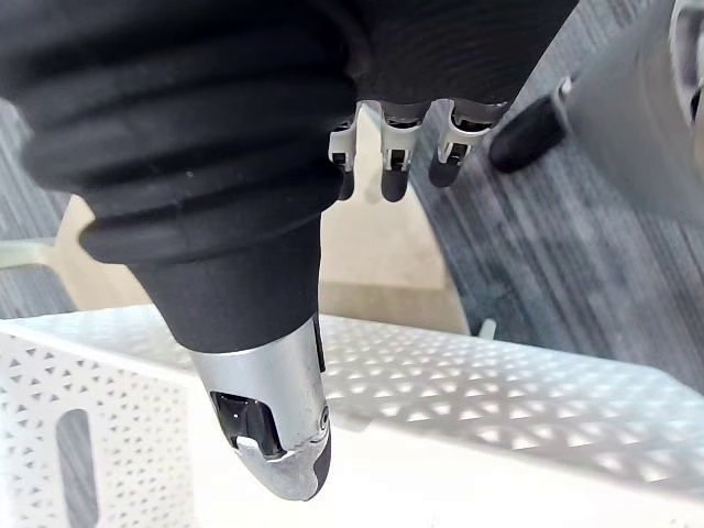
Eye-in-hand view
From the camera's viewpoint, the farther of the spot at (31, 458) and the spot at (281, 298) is the spot at (31, 458).
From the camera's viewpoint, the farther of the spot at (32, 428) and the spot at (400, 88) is the spot at (32, 428).
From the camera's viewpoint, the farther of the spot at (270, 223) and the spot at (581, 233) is the spot at (581, 233).
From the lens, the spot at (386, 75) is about 7cm away.
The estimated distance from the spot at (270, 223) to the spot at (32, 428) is 27cm.
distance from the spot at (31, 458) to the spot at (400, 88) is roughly 30cm
